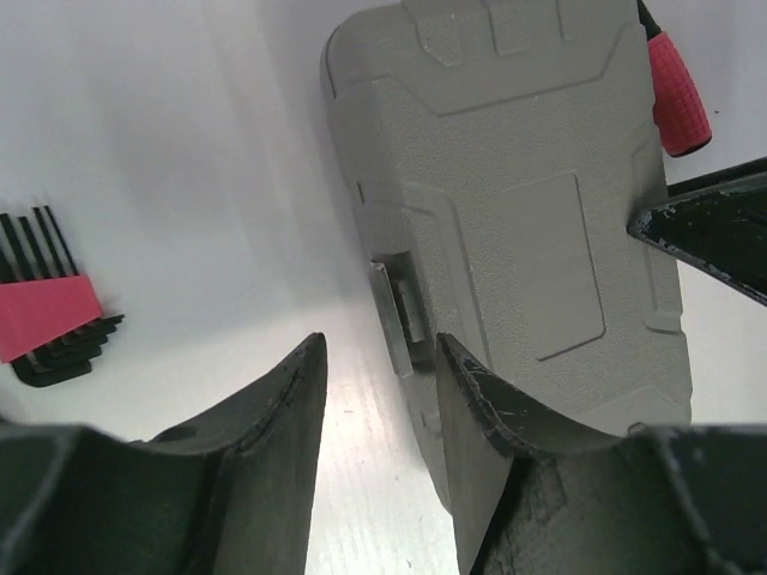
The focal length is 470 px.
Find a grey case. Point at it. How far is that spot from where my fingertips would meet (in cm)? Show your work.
Where the fingertips would meet: at (379, 346), depth: about 14.9 cm
Grey case: at (494, 128), depth: about 17.0 cm
Ahead = object depth - fingertip depth = 17.0 - 14.9 = 2.1 cm
Right of the fingertips: about 4.1 cm
Down from the fingertips: about -7.7 cm
Distance = sqrt(ahead^2 + right^2 + down^2) = sqrt(2.1^2 + 4.1^2 + (-7.7)^2) = 9.0 cm
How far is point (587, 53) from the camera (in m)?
0.176
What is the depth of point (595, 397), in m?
0.197
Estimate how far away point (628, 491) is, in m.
0.039
